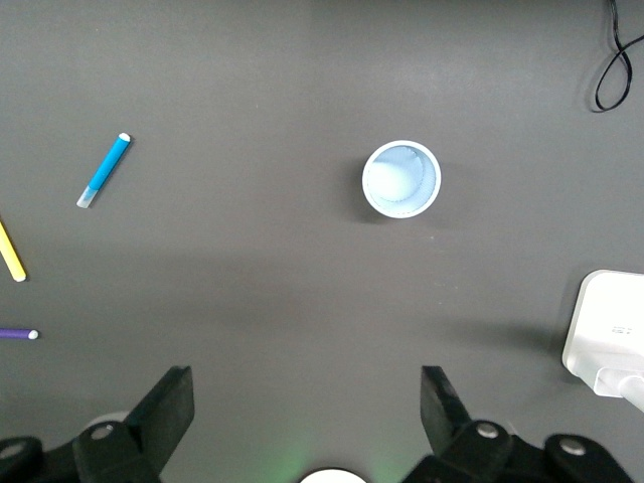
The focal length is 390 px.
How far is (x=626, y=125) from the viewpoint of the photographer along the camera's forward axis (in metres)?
0.509

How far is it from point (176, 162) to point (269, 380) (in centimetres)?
37.4

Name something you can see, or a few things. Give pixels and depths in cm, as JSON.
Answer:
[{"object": "blue cup", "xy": [401, 180], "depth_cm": 54.3}]

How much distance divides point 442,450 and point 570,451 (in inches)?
1.43

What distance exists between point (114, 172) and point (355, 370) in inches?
18.91

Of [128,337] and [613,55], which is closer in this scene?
[613,55]

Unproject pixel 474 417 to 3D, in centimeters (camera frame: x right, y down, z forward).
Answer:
(24.3, 28.3, 62.8)

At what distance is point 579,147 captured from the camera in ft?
1.706

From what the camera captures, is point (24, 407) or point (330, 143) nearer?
point (330, 143)

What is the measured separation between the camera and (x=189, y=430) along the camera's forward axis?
67.4cm

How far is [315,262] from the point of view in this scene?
586 mm

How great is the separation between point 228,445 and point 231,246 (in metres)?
0.360

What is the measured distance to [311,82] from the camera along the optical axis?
1.727 ft

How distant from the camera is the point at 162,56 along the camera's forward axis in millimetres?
534

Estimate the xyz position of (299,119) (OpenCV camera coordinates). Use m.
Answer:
(-0.035, -0.171, 0.539)

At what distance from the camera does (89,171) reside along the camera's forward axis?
580 millimetres

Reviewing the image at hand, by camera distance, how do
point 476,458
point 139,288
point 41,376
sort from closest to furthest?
point 476,458 < point 139,288 < point 41,376

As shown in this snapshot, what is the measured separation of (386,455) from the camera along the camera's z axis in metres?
0.657
